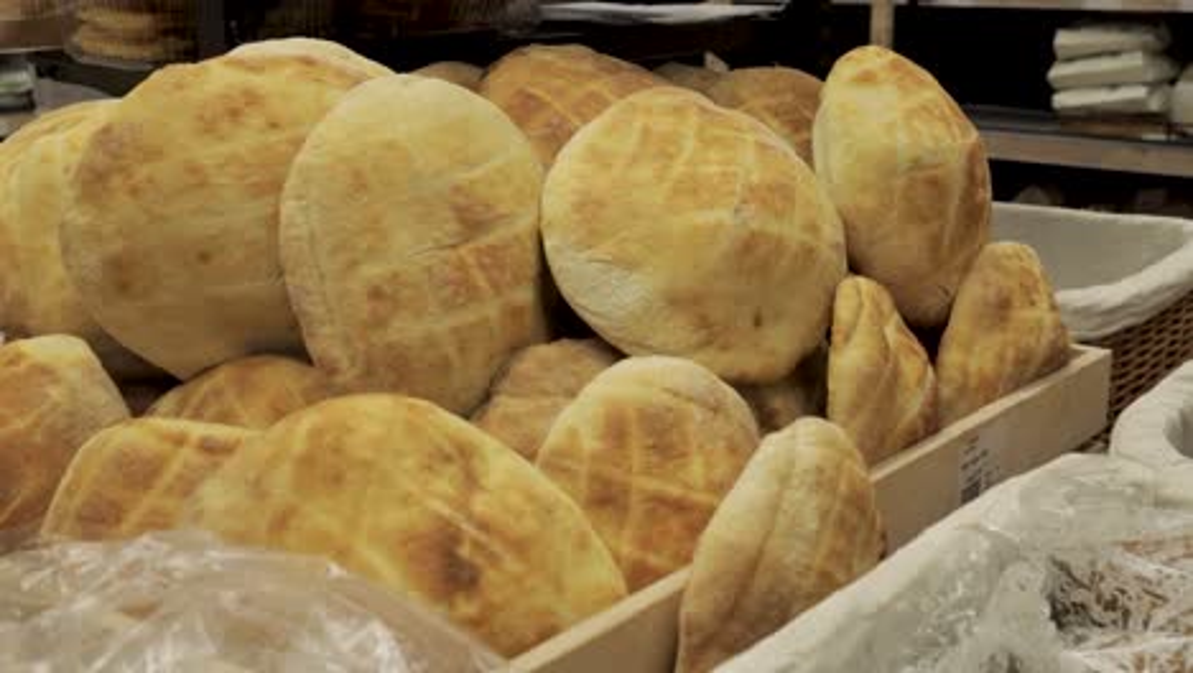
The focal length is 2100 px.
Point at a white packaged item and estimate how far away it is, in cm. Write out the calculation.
Position in the image: (1112, 70)
Edges: (1048, 75), (1176, 65)
Apparent size = sqrt((1176 - 1048)^2 + (75 - 65)^2) = 128 px
Actual size: about 15.9 cm
Depth = focal length * actual size / apparent size = 2100 * 15.9 / 128 = 260.9 cm
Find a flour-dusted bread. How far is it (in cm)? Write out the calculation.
Position in the image: (419, 513)
Edges: (235, 457), (623, 585)
Apparent size = sqrt((623 - 235)^2 + (585 - 457)^2) = 409 px
Actual size: about 20.1 cm
Depth = focal length * actual size / apparent size = 2100 * 20.1 / 409 = 103.2 cm
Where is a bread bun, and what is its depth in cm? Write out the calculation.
Position in the image: (903, 179)
Edges: (862, 47), (944, 322)
Apparent size = sqrt((944 - 862)^2 + (322 - 47)^2) = 287 px
Actual size: about 18.3 cm
Depth = focal length * actual size / apparent size = 2100 * 18.3 / 287 = 133.9 cm
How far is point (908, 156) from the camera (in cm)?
131.9
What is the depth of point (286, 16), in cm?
157.5
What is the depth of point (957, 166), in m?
1.351
